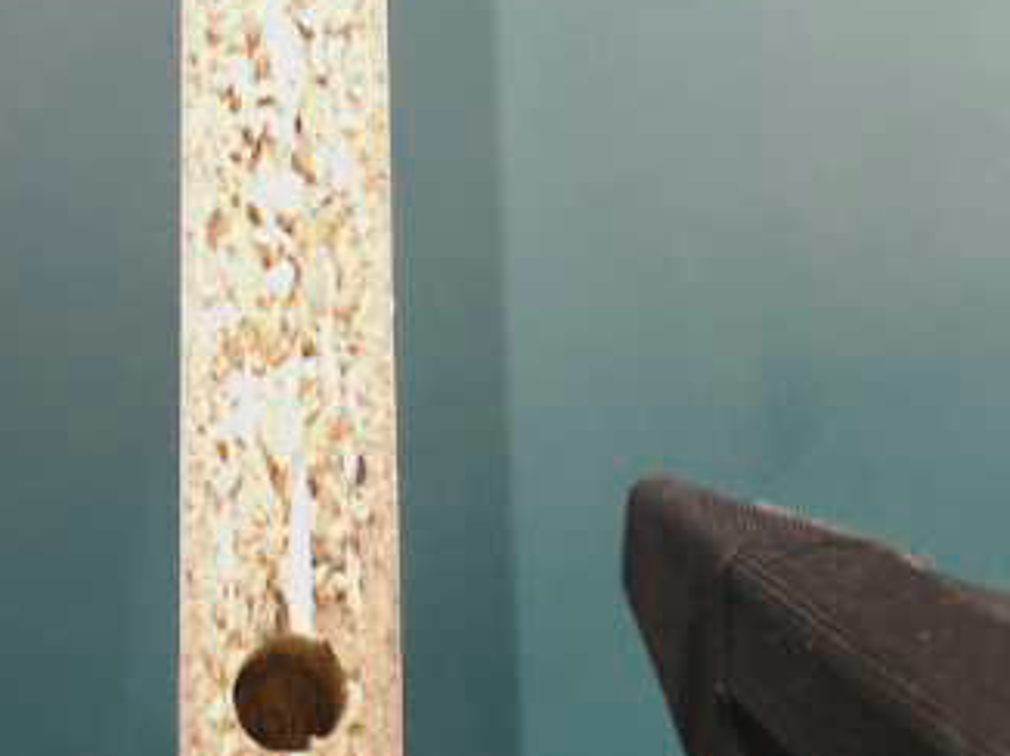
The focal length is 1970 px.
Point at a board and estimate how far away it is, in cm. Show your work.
Location: (292, 178)
Edge pixels: (181, 410), (398, 410)
Apparent span = 398 - 181 = 217 px
True span: about 1.5 cm
Distance from the camera = focal length * true span / apparent span = 1970 * 1.5 / 217 = 13.6 cm
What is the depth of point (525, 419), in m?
0.192
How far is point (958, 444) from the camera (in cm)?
19.3
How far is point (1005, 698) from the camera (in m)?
0.095
